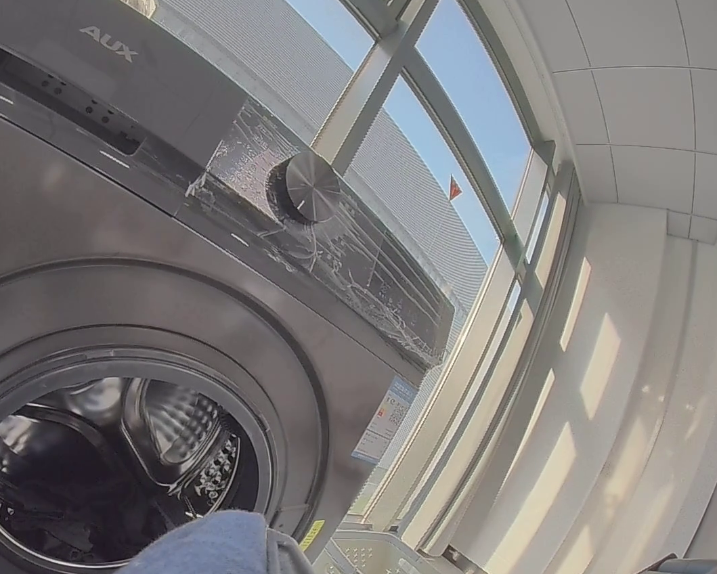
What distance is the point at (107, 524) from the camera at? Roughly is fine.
32 centimeters
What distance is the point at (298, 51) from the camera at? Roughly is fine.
119 centimeters
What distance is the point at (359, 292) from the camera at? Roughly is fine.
35 centimeters
